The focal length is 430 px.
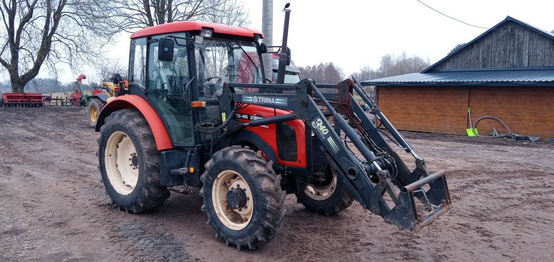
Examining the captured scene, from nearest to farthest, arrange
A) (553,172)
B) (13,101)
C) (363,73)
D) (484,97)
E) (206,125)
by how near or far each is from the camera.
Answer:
(206,125) → (553,172) → (484,97) → (13,101) → (363,73)

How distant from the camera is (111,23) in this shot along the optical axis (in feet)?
68.8

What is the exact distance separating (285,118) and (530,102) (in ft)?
47.6

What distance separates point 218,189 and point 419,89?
15.6m

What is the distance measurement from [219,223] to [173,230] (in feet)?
2.73

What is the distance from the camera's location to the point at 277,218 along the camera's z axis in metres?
4.32

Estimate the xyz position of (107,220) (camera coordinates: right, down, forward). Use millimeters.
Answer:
(-2192, 1156, 5531)

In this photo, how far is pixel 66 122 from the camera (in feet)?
61.4

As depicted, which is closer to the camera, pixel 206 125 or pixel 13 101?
pixel 206 125

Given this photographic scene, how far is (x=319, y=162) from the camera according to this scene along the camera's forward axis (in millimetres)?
5000

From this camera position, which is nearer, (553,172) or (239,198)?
(239,198)

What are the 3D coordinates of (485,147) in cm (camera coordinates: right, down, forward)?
(653, 52, 1338)

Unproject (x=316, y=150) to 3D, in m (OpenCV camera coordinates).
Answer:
(0.46, 0.23, 4.94)

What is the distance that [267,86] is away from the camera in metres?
4.76

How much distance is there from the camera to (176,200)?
6523 mm

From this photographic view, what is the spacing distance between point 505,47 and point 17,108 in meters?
28.2

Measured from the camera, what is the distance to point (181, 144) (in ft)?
17.8

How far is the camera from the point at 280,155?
4.86m

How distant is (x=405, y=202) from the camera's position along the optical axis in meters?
3.89

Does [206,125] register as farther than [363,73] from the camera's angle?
No

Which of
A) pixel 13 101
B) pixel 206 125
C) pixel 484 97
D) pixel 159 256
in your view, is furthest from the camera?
pixel 13 101

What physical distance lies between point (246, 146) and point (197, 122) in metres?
0.69

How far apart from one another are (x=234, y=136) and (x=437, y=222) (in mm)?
2896
